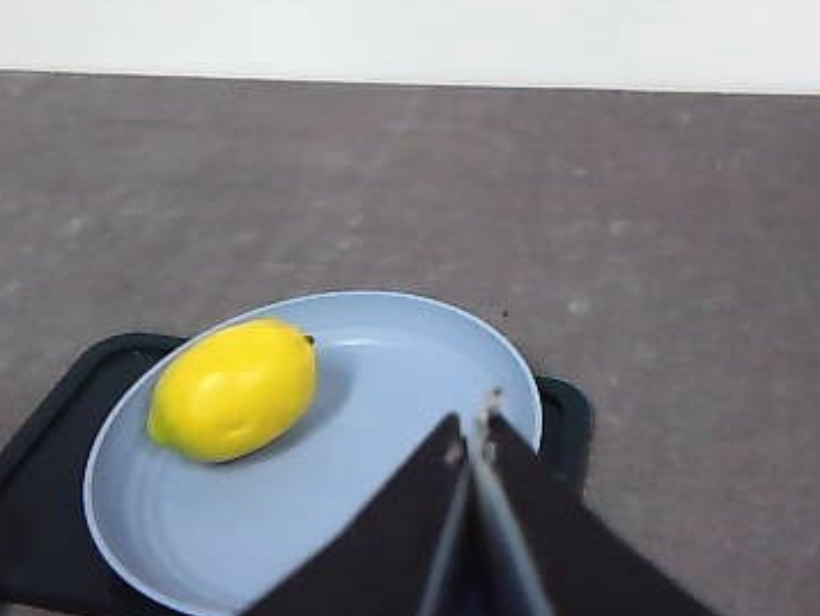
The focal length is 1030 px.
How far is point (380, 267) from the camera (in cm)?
61.3
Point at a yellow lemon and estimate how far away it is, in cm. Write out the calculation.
Location: (233, 389)
Endpoints: (149, 434), (314, 352)
Apparent size = √((314 - 149)² + (434 - 352)²) = 184 px
Physical size ≈ 7.9 cm
Depth = focal length × physical size / apparent size = 1030 × 7.9 / 184 = 44.2 cm
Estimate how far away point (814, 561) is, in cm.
42.5
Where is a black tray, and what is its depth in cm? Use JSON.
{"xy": [31, 486], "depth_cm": 47.5}
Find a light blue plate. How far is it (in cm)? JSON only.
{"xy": [387, 380], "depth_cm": 51.0}
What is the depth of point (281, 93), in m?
0.818
